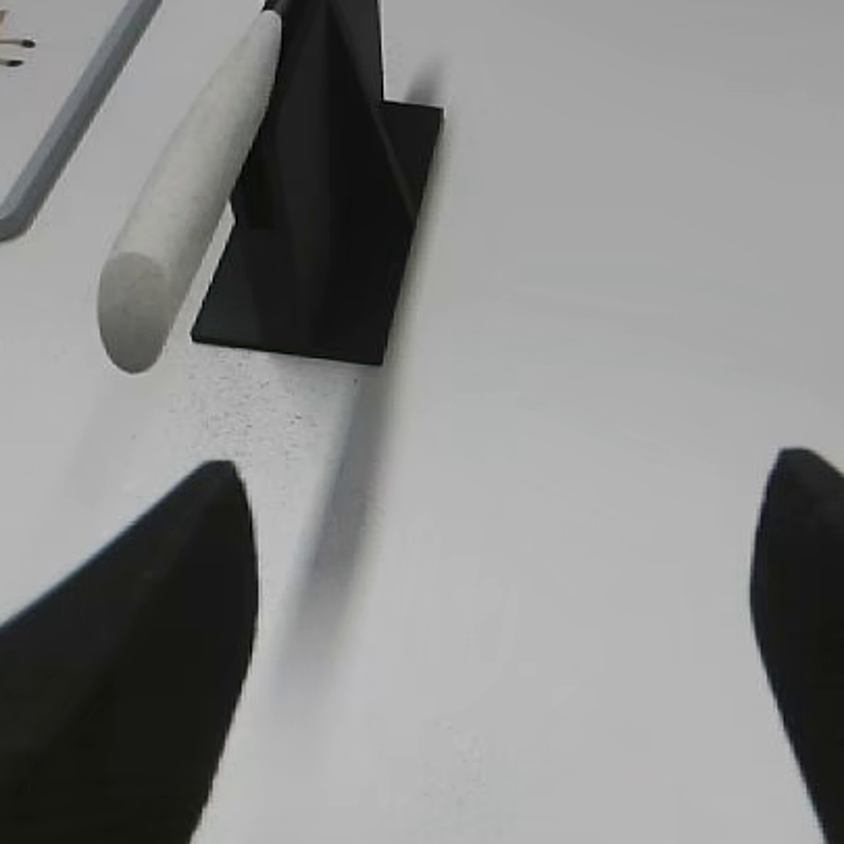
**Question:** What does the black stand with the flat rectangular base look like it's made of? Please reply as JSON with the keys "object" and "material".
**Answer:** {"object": "black stand", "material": "plastic or painted metal"}

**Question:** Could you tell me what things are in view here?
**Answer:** I can see a pale rod-shaped object, a black stand with a flat base, part of a grey-edged item, some small dark-tipped things at the edge, and two dark gripper fingers over a white surface.

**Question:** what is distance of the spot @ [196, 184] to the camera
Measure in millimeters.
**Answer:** 277 mm

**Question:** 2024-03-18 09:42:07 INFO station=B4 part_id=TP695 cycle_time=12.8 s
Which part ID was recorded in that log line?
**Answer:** The log line recorded part ID TP695.

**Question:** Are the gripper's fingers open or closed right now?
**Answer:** Open, with nothing between them

